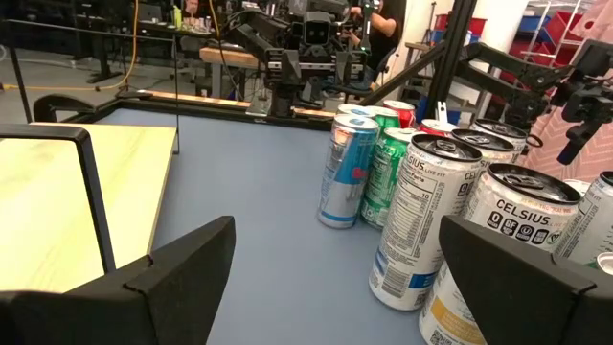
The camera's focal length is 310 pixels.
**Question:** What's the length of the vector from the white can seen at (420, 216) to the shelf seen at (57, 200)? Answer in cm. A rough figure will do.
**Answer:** 32 cm

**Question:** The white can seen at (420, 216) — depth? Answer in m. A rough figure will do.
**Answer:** 0.24 m

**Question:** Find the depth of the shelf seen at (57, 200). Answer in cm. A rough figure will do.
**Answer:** 28 cm

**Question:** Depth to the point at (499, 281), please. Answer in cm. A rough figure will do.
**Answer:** 8 cm

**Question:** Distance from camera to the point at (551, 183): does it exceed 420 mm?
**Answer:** no

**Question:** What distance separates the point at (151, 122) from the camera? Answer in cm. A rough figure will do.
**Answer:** 65 cm

